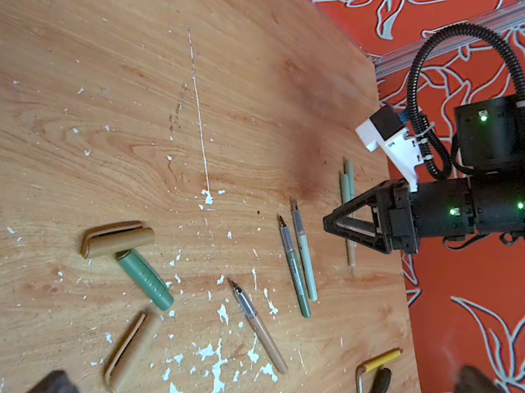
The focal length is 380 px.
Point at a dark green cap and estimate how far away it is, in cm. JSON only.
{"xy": [145, 279], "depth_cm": 30.2}
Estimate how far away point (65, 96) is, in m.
0.291
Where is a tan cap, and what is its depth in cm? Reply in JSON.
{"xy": [117, 240], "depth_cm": 29.0}
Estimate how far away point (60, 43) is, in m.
0.296
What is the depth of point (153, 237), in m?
0.314
